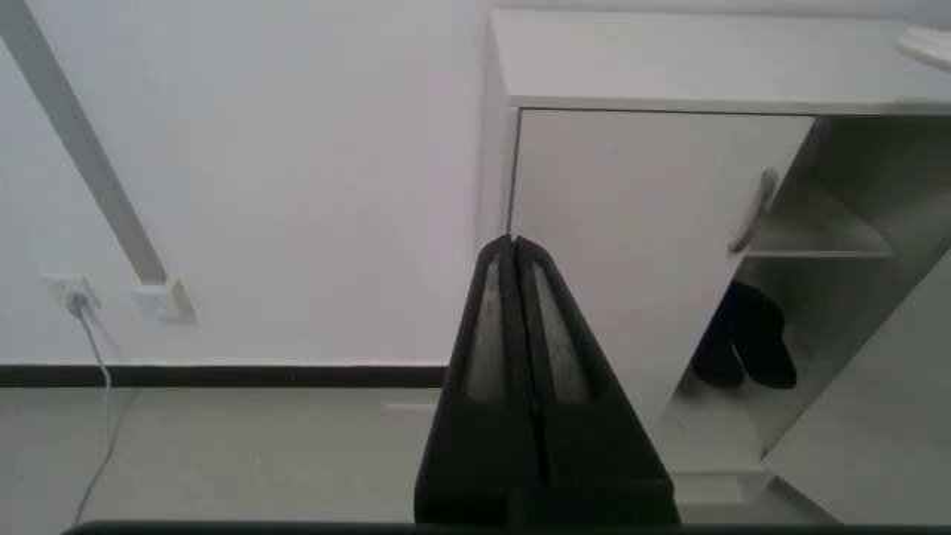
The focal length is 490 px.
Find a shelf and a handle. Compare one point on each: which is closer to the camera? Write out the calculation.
Shelf: pixel (810, 237), depth ≈ 68.8 cm
Handle: pixel (763, 207), depth ≈ 50.6 cm
Compare the depths: 50.6 < 68.8
Closer to the camera: handle
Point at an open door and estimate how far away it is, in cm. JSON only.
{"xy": [877, 424], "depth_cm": 73.7}
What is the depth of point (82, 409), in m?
1.150
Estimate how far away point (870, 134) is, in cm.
72.3
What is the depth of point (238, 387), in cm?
118.8
